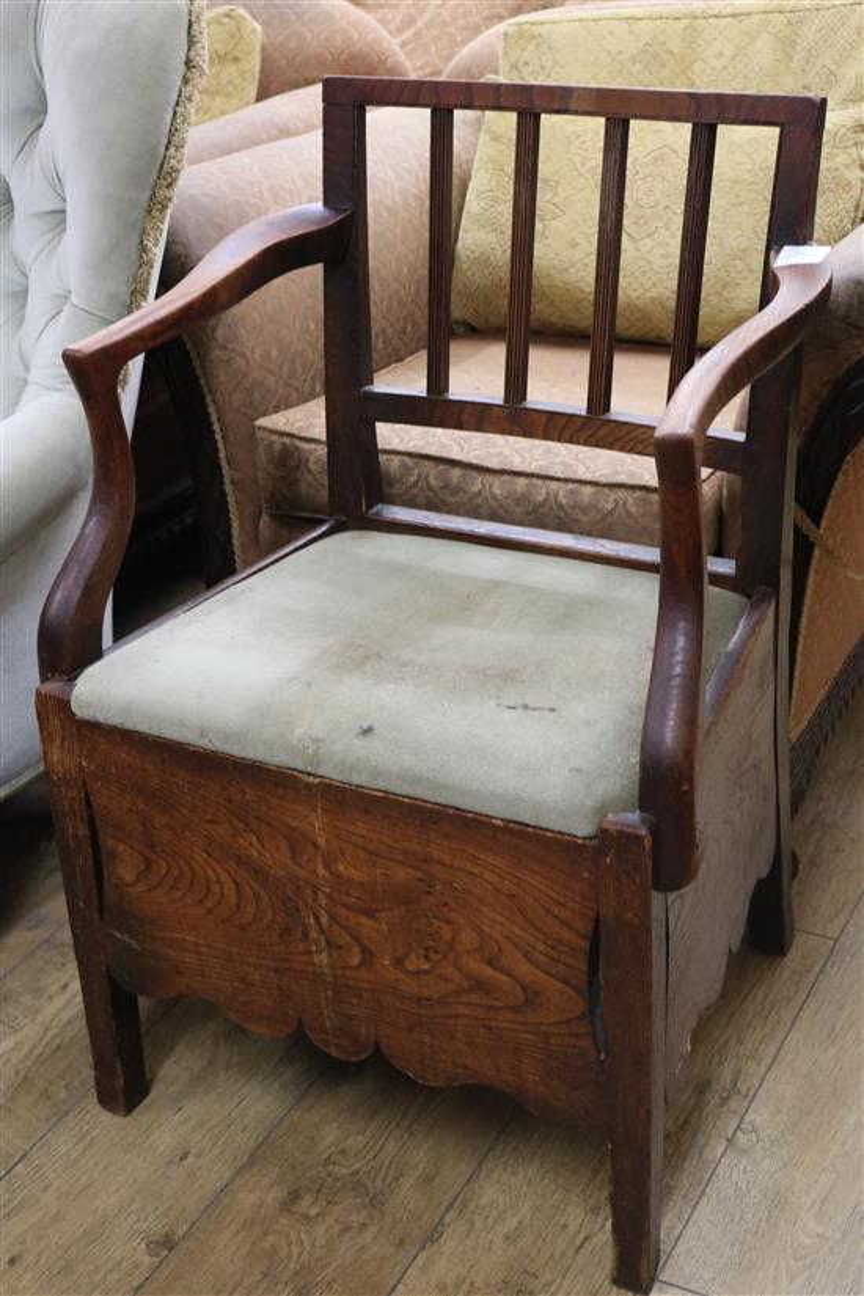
Question: I need the length of the chair armrest seen at (687, 550). (Unit: meters)
Answer: 0.48

Question: The elm commode chair less wide than 0.5 m? (yes/no)
Answer: No.

Question: What depth would a depth sensor at the camera report for the chair armrest seen at (687, 550) (meters)?
Answer: 1.66

